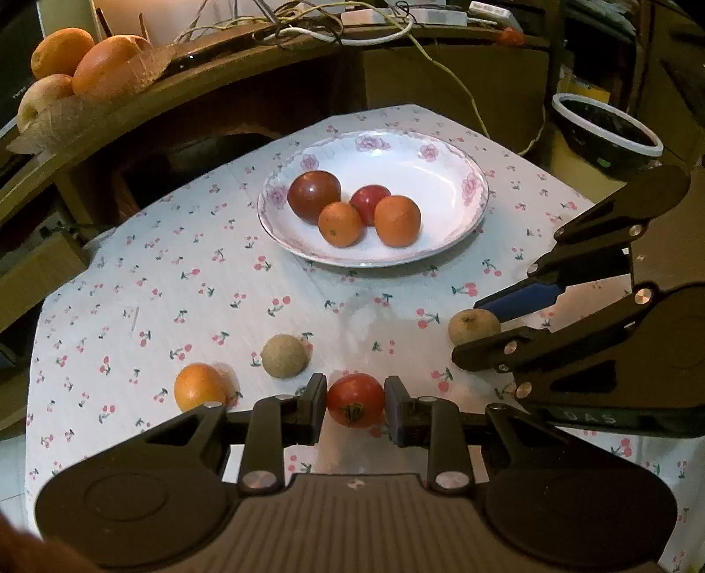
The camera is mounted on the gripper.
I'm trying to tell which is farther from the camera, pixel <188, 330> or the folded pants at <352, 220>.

I can't find the folded pants in this picture.

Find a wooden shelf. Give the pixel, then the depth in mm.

<185, 93>, 256 millimeters

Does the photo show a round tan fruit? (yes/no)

yes

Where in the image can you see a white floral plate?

<444, 176>

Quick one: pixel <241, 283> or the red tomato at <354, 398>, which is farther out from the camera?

pixel <241, 283>

